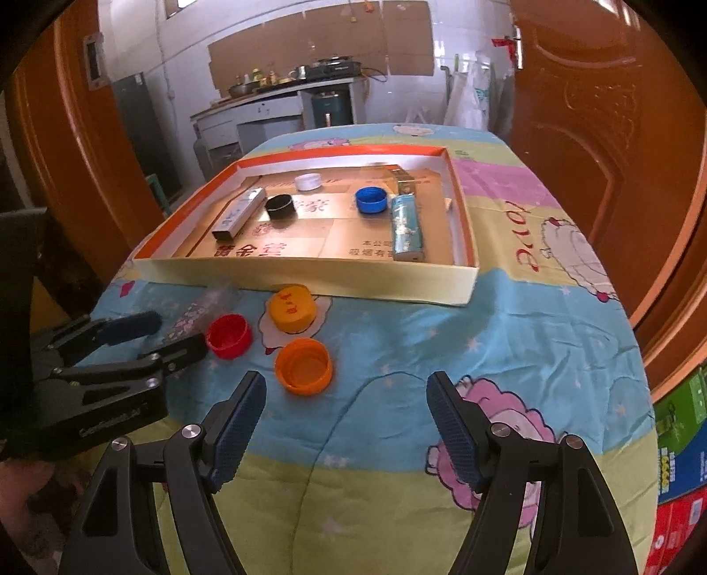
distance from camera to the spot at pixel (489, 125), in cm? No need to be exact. 118 centimetres
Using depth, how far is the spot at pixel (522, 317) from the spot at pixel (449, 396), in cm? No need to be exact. 10 centimetres
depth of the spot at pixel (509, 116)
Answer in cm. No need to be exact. 105 centimetres
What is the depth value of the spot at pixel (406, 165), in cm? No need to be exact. 30 centimetres
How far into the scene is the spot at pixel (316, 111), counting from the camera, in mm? 1440 millimetres
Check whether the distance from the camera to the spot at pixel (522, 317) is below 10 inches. Yes
